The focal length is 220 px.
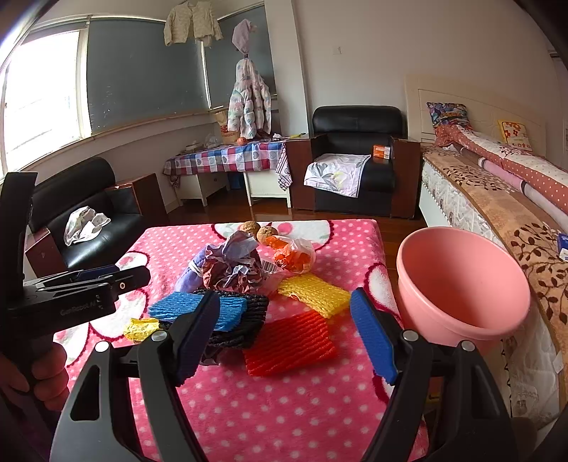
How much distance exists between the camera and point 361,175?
1.307 meters

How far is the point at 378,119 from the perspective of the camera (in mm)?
1535

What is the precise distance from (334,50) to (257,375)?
230.9cm

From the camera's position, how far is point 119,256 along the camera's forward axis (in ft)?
2.993

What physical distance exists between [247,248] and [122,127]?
1.948m

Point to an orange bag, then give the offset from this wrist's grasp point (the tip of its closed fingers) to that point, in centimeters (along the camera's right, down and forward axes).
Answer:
(294, 254), offset (1.1, -1.0, 15.1)

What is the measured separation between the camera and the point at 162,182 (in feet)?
6.253

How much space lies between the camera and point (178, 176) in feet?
6.389

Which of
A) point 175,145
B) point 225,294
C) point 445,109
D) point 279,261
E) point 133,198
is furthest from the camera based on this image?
point 175,145

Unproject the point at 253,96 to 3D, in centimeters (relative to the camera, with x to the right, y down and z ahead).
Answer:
(-27.7, -119.9, 162.5)

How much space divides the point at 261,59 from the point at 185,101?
94.1 cm

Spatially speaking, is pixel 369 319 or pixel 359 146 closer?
pixel 369 319

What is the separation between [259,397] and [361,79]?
220.3 cm

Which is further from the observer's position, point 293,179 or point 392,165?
point 293,179

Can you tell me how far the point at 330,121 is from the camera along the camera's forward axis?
169.9 centimetres

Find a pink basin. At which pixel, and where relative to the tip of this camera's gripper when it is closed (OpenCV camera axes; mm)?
(457, 284), offset (327, 59, 183)

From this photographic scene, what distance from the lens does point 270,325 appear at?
0.710 ft

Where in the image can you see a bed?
(503, 199)

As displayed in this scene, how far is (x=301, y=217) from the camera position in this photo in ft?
5.241

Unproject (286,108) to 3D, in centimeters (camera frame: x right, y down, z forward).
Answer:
(1.2, -121.4, 186.7)
